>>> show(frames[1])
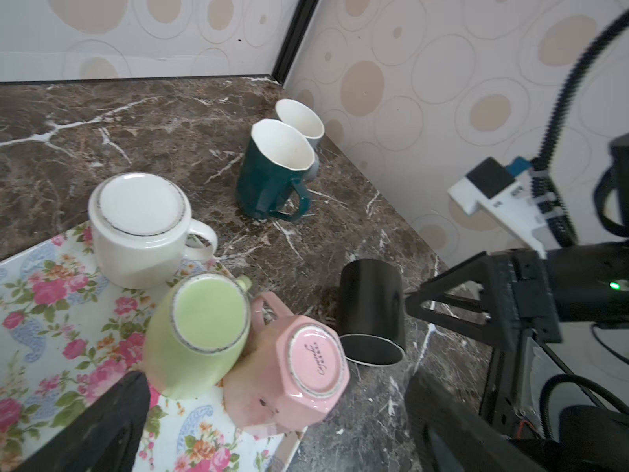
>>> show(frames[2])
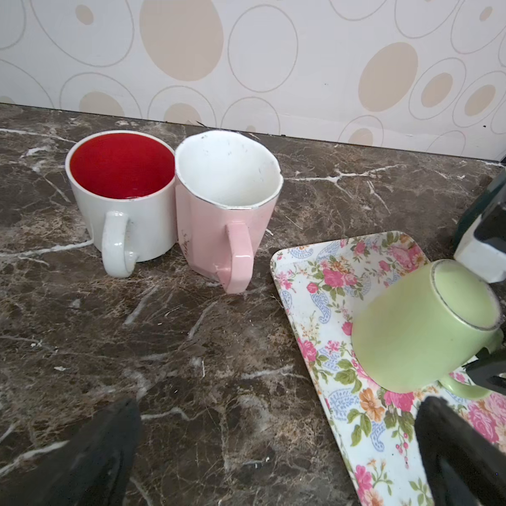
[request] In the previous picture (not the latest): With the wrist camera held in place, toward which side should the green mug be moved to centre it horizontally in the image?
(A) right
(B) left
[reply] (A) right
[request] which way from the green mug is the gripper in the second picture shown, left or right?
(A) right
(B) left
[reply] (B) left
